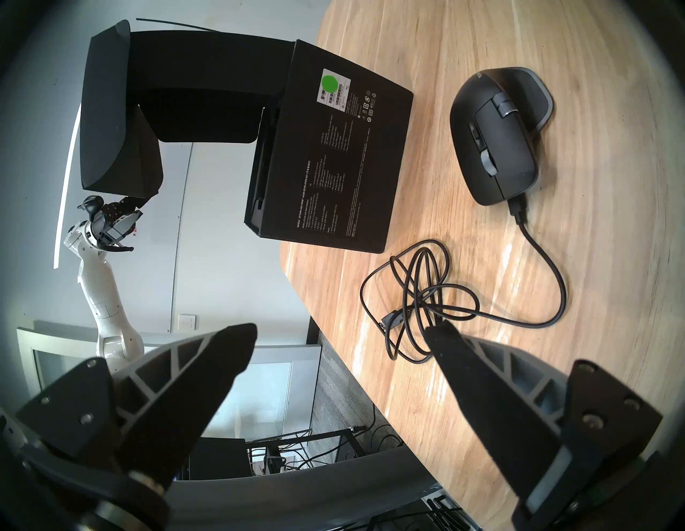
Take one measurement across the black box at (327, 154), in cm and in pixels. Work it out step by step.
Real span ≈ 20.7 cm
Opposite edges: (311, 243), (346, 59)
Span in the image = √((346 − 311)² + (243 − 59)²) = 187 px
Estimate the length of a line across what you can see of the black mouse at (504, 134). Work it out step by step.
Real span ≈ 6.5 cm
Opposite edges: (453, 143), (541, 128)
Span in the image = √((541 − 453)² + (143 − 128)²) = 89 px
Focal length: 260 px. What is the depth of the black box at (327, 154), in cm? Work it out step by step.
Depth = focal length × real span ÷ span in the image = 260 × 20.7 ÷ 187 = 28.8 cm
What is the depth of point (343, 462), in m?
0.461
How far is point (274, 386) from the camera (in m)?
2.225
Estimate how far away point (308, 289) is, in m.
0.569
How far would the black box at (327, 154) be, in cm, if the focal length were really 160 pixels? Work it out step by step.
Depth = focal length × real span ÷ span in the image = 160 × 20.7 ÷ 187 = 17.7 cm
